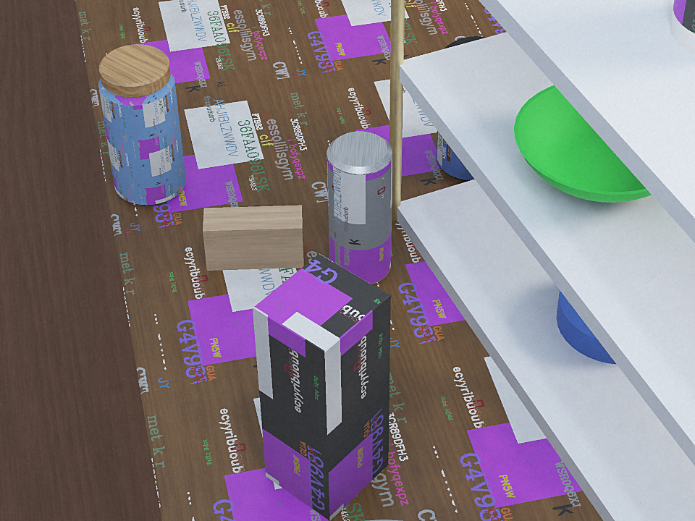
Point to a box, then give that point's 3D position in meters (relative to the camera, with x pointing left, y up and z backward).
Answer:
[323, 383], at (0.016, -0.082, -0.981)

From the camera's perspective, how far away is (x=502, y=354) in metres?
1.18

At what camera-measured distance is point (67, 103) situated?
265.5 centimetres

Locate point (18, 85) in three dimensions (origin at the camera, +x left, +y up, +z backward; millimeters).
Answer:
(603, 322, -2697)

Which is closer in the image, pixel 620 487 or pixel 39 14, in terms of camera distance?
pixel 620 487

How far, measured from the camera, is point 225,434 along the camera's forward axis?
1.15m

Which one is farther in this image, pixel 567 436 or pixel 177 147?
pixel 177 147

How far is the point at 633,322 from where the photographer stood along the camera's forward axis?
3.258 feet

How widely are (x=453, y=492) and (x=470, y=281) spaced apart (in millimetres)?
210

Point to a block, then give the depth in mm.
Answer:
(253, 237), 1254 mm

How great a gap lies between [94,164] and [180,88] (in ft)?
3.60

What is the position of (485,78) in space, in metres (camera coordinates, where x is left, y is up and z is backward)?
(-0.112, 0.147, -1.191)

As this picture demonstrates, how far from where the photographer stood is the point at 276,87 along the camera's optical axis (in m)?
1.47

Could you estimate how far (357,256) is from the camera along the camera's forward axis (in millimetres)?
1234

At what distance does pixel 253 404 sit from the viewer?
1.17m

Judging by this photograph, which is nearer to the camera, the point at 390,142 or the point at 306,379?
the point at 306,379

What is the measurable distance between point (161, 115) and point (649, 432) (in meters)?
0.49

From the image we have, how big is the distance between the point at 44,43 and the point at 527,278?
1759mm

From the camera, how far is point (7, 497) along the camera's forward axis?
6.638 ft
